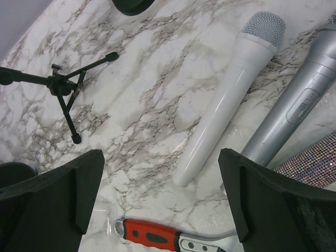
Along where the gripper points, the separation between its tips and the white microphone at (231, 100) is 98 mm.
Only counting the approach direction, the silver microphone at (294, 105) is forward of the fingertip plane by 68 mm.
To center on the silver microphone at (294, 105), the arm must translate right.
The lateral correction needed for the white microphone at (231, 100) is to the right.
